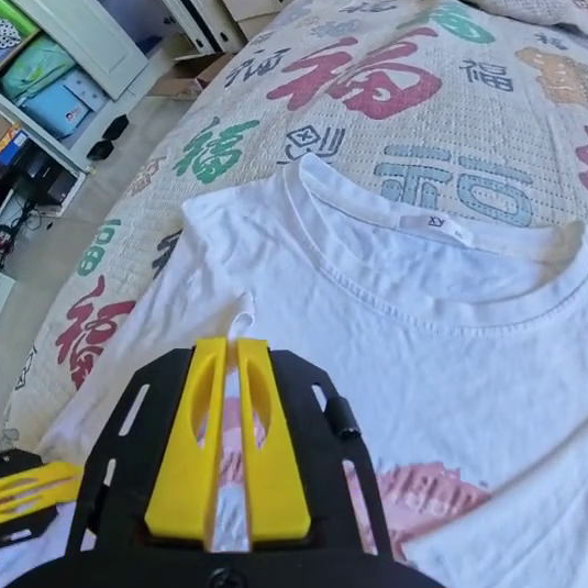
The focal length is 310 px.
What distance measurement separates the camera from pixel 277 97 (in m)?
0.341

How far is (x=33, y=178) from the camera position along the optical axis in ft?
3.771

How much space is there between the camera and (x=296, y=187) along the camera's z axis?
259 millimetres

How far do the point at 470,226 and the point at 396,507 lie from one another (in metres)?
0.184

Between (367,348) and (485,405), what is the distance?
3.06 inches

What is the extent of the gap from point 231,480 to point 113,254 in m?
0.275

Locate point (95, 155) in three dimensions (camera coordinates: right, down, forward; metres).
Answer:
(-1.056, -0.825, 1.414)

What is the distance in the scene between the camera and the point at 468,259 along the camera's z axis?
0.193m

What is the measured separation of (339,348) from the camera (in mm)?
190

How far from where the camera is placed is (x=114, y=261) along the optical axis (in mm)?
304

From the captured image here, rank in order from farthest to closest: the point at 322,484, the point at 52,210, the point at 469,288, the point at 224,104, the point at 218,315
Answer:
the point at 52,210, the point at 224,104, the point at 218,315, the point at 469,288, the point at 322,484

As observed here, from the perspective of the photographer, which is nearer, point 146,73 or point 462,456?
point 462,456

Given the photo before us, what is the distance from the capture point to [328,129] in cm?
28.5

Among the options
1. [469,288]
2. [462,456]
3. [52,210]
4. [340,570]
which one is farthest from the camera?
[52,210]

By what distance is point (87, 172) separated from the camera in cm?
138.7

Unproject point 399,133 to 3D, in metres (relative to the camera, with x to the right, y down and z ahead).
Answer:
(0.098, -0.144, 0.258)

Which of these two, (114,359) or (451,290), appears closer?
(451,290)

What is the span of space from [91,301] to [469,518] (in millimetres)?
372

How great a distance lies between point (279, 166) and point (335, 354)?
18.3 centimetres

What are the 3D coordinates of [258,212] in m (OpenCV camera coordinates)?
(-0.028, -0.069, 0.259)

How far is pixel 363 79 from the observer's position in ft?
0.998

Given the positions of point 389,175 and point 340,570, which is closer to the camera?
point 340,570

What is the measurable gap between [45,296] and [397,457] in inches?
58.90
